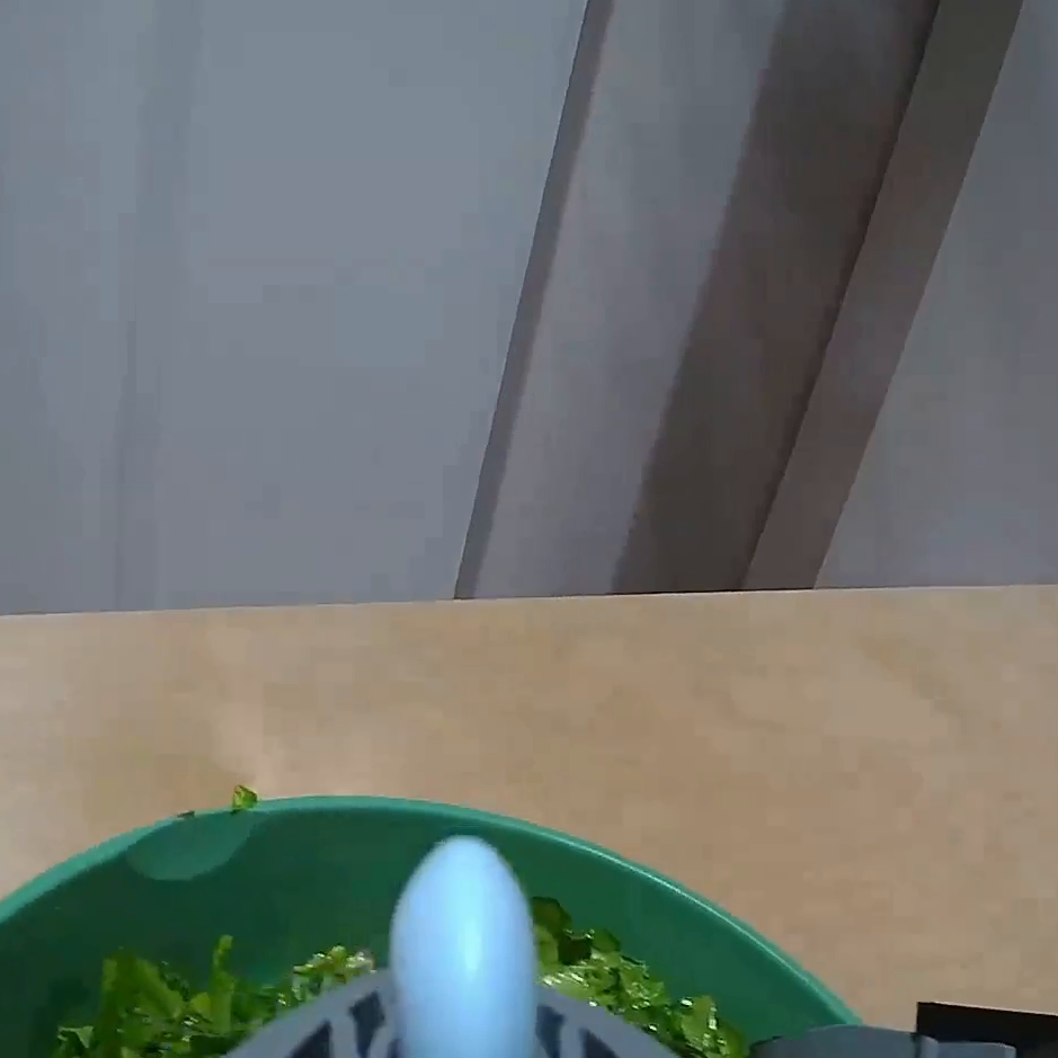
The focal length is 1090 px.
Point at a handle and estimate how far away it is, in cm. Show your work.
Pixel: (460, 936)
Endpoints: (396, 1019), (537, 1003)
Size in the image = √((537 - 396)² + (1019 - 1003)²) = 142 px
Actual size ≈ 1.3 cm
Depth = focal length · actual size / size in the image = 1090 · 1.3 / 142 = 10.0 cm
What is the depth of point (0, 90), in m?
1.28
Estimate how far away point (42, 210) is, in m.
1.38
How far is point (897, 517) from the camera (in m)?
2.16
